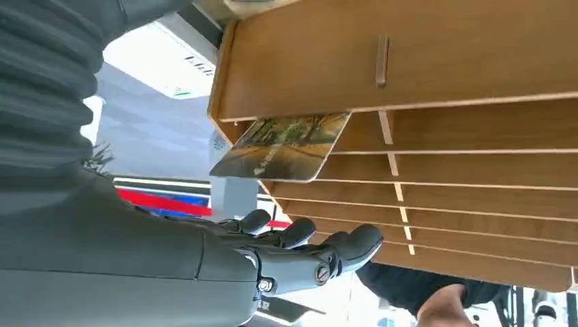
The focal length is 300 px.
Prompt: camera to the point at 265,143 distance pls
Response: 0.138 m

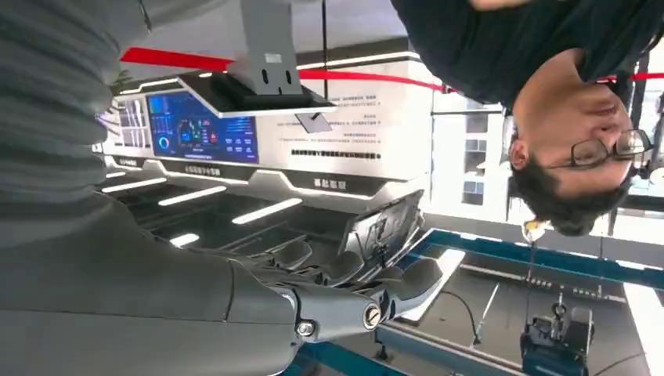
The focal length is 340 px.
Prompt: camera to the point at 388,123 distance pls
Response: 4.817 m

